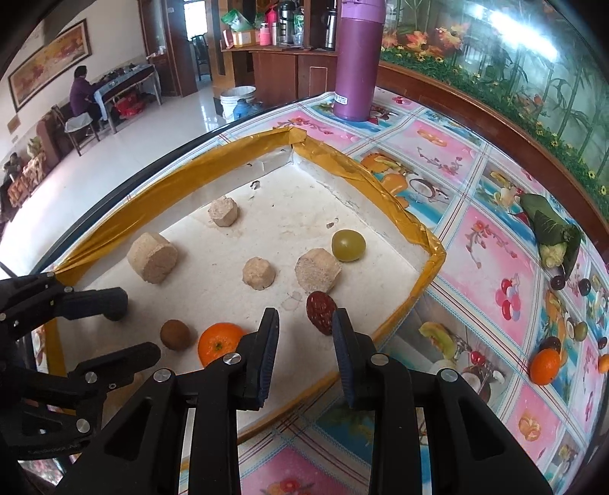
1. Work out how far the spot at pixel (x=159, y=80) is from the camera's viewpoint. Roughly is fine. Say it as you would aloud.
Ninety-one inches
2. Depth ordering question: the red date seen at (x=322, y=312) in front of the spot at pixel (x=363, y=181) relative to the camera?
Yes
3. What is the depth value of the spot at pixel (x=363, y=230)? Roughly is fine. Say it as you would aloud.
Eight inches
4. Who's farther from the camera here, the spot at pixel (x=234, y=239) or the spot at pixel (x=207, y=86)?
The spot at pixel (x=207, y=86)
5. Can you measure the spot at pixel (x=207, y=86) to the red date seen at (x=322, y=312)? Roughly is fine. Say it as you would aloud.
One hundred sixty-three inches
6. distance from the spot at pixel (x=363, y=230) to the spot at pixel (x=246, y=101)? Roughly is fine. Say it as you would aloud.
Sixty-six inches
